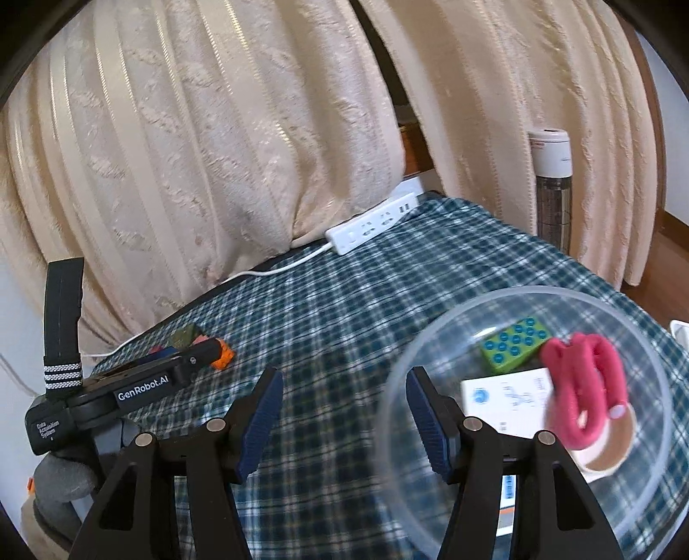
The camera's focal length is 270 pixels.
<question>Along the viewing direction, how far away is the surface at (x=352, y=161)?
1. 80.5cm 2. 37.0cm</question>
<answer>2.</answer>
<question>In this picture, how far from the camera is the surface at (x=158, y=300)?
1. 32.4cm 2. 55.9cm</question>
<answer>2.</answer>
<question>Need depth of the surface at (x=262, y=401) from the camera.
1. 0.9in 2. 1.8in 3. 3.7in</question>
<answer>3.</answer>
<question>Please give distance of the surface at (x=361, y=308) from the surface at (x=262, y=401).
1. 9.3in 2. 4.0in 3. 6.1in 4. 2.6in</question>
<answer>1.</answer>
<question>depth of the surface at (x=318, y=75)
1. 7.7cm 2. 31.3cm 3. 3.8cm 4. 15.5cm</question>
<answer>2.</answer>
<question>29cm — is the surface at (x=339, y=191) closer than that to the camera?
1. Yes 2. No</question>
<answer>2.</answer>
